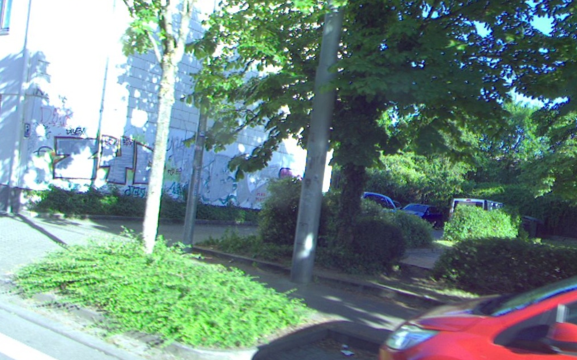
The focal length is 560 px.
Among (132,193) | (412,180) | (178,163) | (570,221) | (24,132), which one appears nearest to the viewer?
(24,132)

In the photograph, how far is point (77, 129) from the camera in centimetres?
1468

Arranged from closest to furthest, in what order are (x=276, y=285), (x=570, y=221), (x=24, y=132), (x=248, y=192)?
(x=276, y=285), (x=24, y=132), (x=248, y=192), (x=570, y=221)

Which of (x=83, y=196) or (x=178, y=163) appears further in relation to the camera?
(x=178, y=163)

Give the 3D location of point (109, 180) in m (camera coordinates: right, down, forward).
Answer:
(-4.72, 0.02, 15.51)

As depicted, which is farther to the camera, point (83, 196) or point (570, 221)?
point (570, 221)

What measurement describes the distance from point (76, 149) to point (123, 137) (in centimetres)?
141

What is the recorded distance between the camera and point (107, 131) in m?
15.3

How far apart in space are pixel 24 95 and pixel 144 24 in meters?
8.41

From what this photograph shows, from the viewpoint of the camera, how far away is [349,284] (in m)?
8.13

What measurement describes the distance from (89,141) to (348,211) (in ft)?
26.7

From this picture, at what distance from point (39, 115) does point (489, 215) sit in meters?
15.7

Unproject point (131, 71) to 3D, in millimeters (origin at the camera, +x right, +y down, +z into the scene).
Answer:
(-4186, -2827, 15692)

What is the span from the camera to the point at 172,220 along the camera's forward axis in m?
16.5

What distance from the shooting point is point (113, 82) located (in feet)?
50.4

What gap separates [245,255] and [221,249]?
25.1 inches

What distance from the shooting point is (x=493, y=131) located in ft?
32.2

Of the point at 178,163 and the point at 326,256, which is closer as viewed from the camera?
the point at 326,256

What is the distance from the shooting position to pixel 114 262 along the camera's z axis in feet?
20.6

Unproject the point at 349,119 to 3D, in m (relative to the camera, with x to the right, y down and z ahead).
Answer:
(0.99, -0.94, 8.95)

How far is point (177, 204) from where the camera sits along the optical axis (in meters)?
17.1

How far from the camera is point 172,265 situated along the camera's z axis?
6.44m

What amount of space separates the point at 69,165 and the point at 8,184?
4.62 feet
